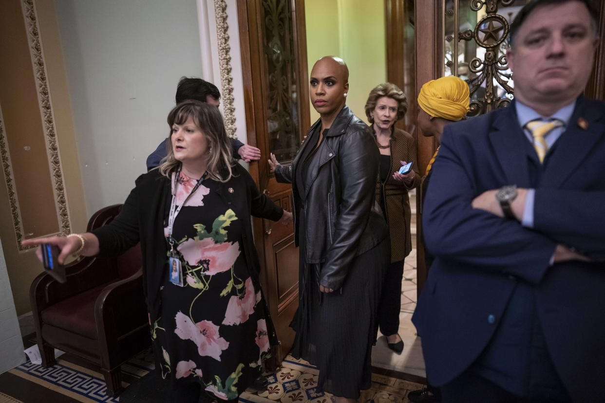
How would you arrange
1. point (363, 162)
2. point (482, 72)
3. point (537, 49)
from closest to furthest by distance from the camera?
1. point (537, 49)
2. point (363, 162)
3. point (482, 72)

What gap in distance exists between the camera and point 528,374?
0.94 m

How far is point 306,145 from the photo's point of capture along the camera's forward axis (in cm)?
186

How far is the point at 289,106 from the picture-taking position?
104 inches

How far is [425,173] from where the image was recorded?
8.16 ft

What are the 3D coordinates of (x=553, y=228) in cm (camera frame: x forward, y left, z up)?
(86, -57, -6)

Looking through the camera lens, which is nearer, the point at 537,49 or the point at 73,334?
the point at 537,49

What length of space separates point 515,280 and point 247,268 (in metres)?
1.15

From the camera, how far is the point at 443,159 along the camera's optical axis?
1081 millimetres

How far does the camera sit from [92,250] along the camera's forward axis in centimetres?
143

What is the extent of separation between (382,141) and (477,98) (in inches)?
26.1

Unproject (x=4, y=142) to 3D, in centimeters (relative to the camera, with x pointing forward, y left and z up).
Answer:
(304, 242, 48)

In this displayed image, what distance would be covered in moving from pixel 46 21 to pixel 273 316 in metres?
3.24

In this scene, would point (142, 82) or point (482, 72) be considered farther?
point (142, 82)

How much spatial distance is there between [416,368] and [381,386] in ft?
1.03

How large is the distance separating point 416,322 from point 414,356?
1594 mm

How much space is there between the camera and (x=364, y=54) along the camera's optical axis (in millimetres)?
5340

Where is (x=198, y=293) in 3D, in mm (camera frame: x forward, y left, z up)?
(1639, 457, -404)

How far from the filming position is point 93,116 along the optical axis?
3.46m

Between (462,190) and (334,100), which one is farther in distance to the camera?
(334,100)

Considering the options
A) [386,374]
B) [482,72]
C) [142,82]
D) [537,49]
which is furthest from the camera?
[142,82]

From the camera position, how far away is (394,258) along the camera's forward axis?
249 cm

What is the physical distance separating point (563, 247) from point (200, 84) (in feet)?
6.20
